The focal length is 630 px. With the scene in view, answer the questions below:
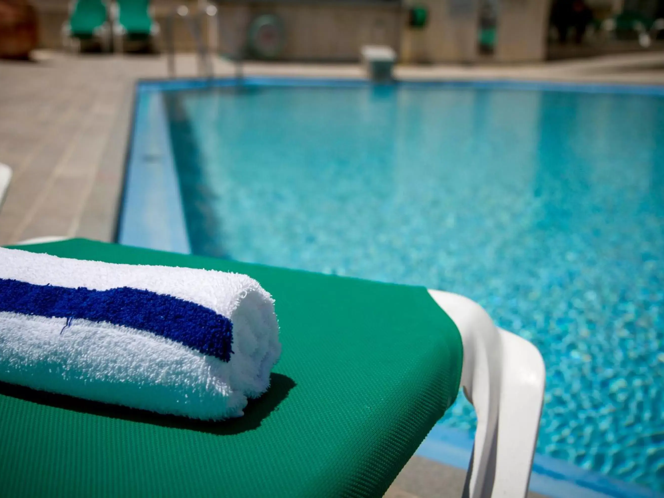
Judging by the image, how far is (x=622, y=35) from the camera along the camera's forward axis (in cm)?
1675

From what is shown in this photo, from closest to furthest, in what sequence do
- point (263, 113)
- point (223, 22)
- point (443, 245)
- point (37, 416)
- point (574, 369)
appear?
point (37, 416)
point (574, 369)
point (443, 245)
point (263, 113)
point (223, 22)

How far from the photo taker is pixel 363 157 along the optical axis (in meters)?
5.51

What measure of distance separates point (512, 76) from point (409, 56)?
2.92m

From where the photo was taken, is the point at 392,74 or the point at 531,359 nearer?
the point at 531,359

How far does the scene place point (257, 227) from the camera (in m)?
3.76

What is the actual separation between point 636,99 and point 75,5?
9.70 metres

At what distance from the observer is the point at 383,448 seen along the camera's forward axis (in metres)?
0.83

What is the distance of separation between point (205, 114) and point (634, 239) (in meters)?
5.06

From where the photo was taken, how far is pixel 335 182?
4.77 meters

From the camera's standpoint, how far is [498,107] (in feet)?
27.8

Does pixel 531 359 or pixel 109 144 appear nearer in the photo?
pixel 531 359

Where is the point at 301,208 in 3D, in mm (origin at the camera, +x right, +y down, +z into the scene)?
(-202, -262, 4135)

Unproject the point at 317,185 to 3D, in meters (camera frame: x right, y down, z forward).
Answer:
(-0.11, -0.47, 4.69)

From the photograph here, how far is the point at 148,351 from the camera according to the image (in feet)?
2.62

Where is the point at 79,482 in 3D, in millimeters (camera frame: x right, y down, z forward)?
(-285, 264, 714)

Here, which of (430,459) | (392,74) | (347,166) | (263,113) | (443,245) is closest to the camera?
(430,459)

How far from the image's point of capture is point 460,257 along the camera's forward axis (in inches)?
131

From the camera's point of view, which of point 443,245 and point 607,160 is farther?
point 607,160

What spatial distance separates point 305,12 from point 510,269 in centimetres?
1079

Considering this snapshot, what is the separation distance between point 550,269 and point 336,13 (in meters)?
10.9

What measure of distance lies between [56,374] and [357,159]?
15.6ft

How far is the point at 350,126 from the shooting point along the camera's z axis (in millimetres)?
6912
